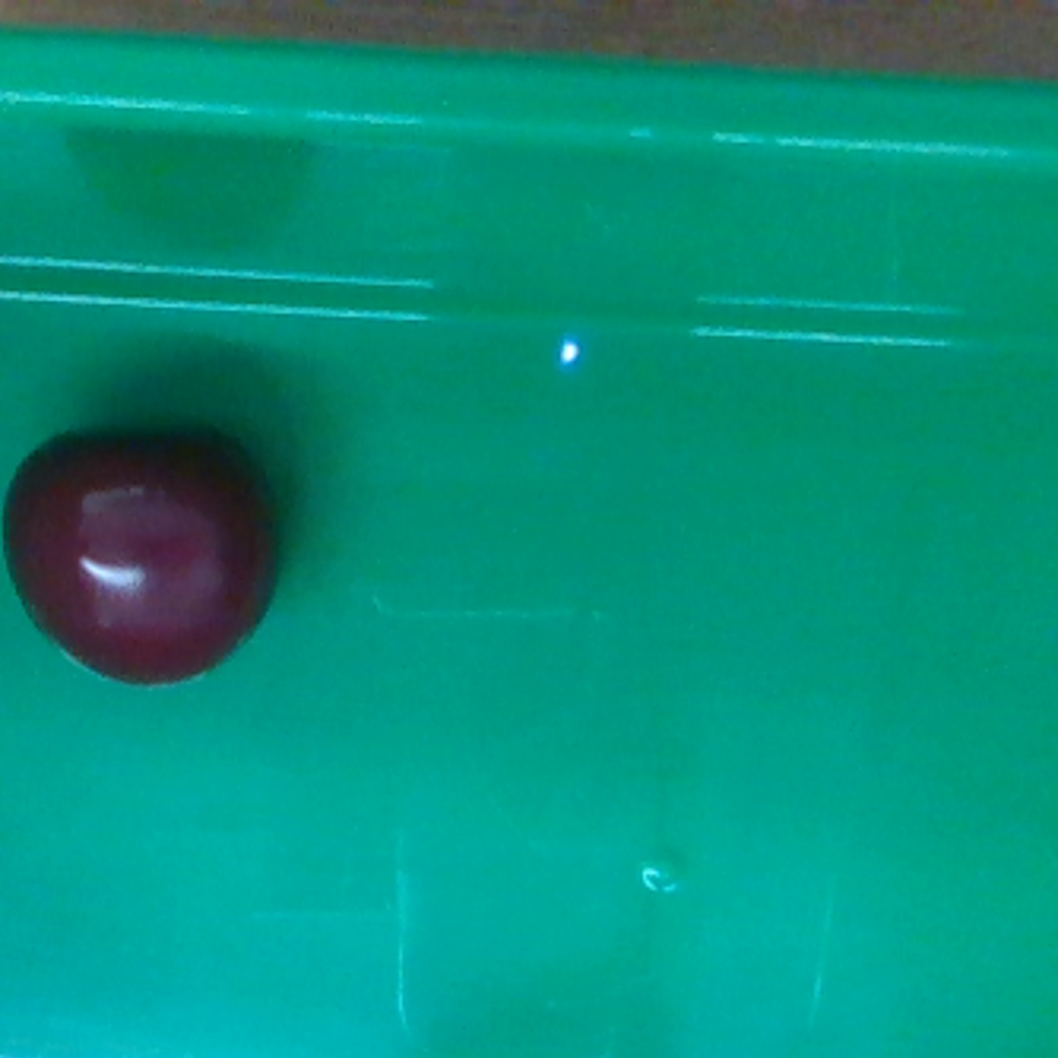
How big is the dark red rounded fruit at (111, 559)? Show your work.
True size ≈ 5.2 cm
Edges: (7, 559), (274, 559)
Apparent size = 274 - 7 = 267 px
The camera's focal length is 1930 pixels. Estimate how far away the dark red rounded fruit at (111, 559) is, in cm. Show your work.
Distance from the camera = focal length × true size / apparent size = 1930 × 5.2 / 267 = 37.6 cm
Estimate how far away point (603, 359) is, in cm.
40.2
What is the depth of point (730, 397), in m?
0.403
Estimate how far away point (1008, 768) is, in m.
0.418
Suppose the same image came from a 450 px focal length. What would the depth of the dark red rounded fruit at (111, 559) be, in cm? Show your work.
Distance from the camera = focal length × true size / apparent size = 450 × 5.2 / 267 = 8.8 cm
